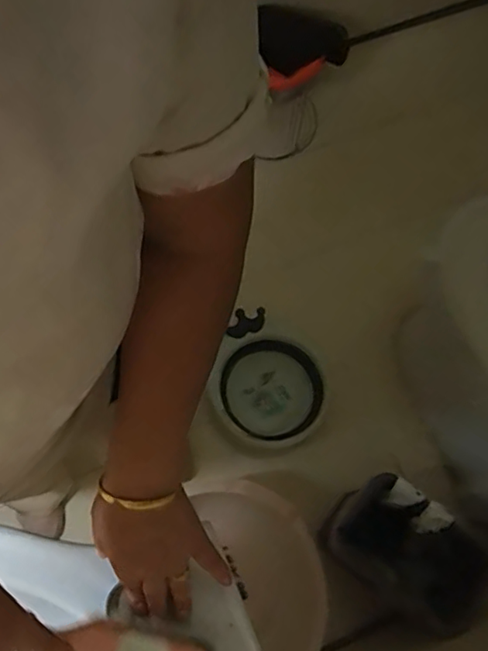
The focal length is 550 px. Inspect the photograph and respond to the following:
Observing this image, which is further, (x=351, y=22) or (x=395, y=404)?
(x=351, y=22)

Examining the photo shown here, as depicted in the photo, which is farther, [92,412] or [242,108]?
[92,412]

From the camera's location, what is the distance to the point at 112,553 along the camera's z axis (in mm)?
409

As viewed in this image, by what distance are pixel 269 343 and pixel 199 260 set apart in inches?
37.43

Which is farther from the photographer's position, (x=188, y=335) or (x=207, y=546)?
(x=207, y=546)

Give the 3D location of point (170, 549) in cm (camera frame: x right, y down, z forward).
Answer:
(-5.7, 17.4, 41.8)

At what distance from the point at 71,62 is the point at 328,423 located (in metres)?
1.14

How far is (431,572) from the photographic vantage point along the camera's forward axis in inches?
40.29

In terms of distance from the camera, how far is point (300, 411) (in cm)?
122.9

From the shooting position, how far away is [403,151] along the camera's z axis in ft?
4.91

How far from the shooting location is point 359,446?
1205 mm

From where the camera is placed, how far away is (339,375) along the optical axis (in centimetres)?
124.5

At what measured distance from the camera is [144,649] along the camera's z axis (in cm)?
41.9

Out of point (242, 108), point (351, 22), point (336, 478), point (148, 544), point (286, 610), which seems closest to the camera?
point (242, 108)

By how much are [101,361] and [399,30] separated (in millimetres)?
1476

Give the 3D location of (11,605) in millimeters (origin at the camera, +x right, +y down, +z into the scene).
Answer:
(-153, 184, 345)

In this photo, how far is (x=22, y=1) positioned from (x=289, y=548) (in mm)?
992

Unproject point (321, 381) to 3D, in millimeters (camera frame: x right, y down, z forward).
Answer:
(174, 127, 1239)

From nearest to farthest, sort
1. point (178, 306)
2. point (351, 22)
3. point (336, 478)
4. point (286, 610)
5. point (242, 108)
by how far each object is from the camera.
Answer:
point (242, 108) → point (178, 306) → point (286, 610) → point (336, 478) → point (351, 22)

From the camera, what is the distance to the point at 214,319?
0.34 m

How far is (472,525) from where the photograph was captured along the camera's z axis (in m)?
1.10

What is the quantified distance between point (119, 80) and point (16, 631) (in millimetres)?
337

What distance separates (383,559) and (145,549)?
2.594 feet
